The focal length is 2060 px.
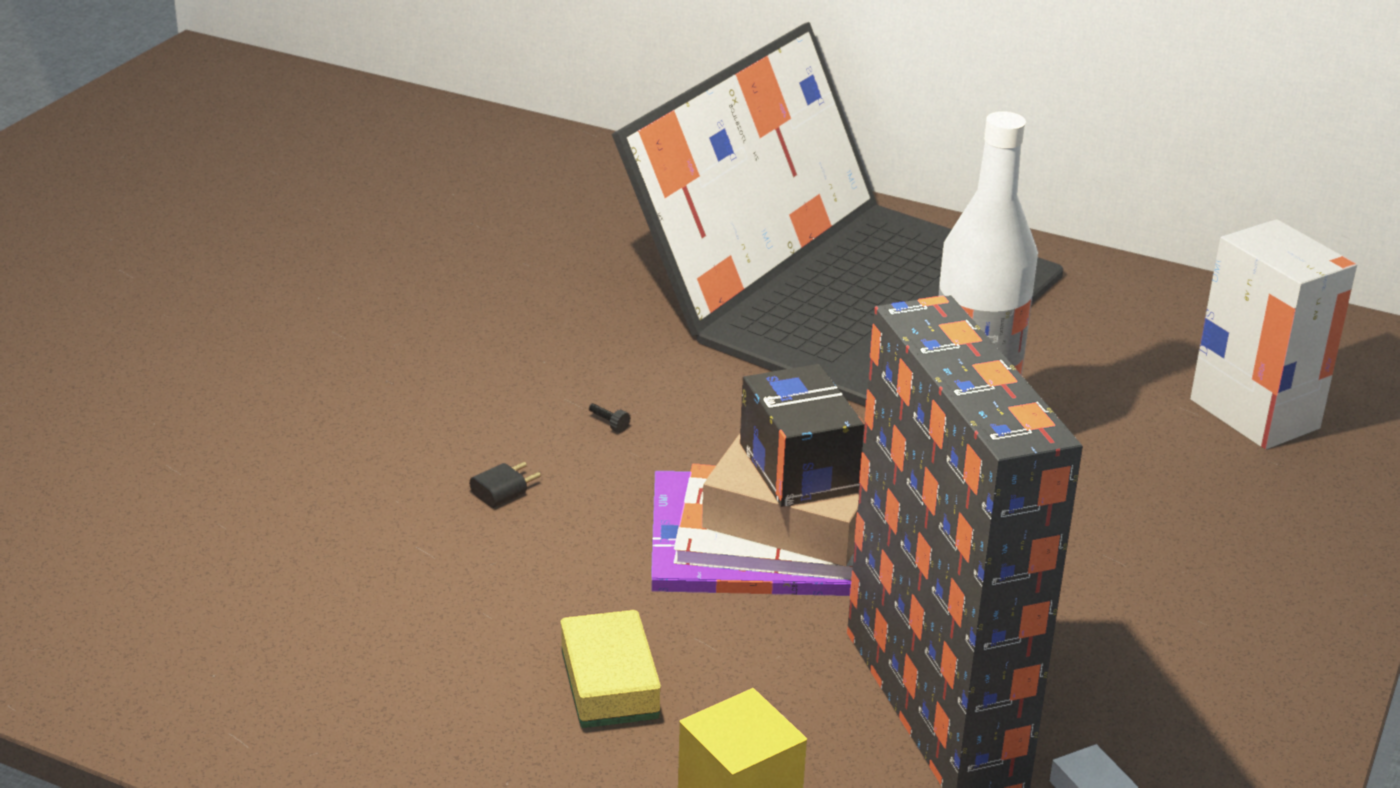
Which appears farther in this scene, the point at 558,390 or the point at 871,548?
the point at 558,390

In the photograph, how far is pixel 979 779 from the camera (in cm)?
139.0

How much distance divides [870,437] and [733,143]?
0.587 m

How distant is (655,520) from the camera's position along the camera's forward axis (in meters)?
1.642

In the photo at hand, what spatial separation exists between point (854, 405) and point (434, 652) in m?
0.481

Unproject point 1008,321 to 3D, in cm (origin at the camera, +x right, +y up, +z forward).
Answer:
(25.0, 5.9, 167.1)

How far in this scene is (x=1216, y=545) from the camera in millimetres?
1656

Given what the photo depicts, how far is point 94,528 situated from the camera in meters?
1.633

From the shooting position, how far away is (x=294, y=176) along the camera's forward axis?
2.158 meters

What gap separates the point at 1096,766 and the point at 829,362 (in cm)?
55.0

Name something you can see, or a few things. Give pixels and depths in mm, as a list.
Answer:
- laptop (778, 217): 1993 mm
- bolt (615, 418): 1758 mm

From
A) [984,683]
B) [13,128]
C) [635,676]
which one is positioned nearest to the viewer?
[984,683]

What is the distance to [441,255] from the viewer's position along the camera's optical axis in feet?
6.638

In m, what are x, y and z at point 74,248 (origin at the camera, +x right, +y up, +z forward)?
(-0.611, 0.142, 2.015)

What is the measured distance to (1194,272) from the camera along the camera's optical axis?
6.683ft

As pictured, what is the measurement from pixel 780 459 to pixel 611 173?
0.715m

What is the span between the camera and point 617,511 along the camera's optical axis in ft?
5.485

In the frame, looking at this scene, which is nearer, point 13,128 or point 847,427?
point 847,427
